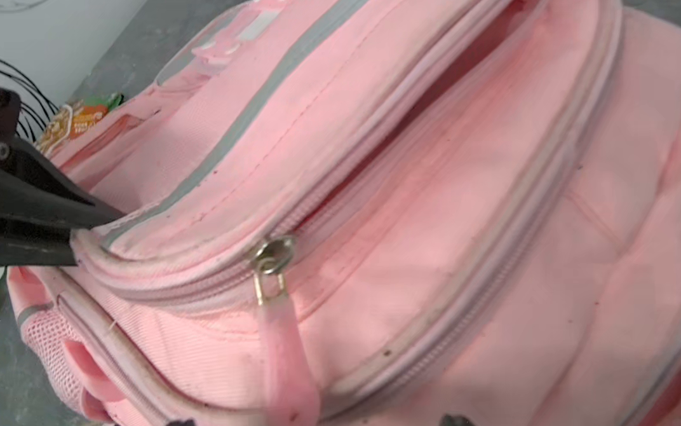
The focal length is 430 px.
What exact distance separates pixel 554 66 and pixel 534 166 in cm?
4.5

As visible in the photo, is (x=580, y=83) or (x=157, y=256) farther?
(x=580, y=83)

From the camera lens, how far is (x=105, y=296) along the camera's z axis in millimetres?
168

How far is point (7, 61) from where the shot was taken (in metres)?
0.58

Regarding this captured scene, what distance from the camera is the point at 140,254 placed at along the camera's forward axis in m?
0.12

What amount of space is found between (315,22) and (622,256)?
5.61 inches

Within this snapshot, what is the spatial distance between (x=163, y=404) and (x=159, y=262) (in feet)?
0.16

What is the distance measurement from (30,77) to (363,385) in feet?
2.40

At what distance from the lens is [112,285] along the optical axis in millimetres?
126

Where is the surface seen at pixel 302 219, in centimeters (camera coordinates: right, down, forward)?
(-1.1, 0.2, 12.0)

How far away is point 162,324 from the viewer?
14.0 cm

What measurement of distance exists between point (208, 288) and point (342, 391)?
4.4 centimetres

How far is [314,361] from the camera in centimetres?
11.9

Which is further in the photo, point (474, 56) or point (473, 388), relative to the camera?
point (474, 56)

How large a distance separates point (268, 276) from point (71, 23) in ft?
2.39

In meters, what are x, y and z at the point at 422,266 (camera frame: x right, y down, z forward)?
(0.023, 0.014, 0.123)

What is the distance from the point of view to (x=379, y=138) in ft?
0.42

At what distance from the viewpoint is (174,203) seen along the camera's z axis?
0.460 feet

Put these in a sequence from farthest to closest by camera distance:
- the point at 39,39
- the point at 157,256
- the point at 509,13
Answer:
the point at 39,39, the point at 509,13, the point at 157,256

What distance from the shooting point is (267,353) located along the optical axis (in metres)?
0.11

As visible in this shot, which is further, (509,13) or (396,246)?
(509,13)

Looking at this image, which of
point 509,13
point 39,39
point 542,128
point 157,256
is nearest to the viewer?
point 157,256

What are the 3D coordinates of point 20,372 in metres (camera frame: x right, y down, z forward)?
(-0.294, 0.136, 0.377)
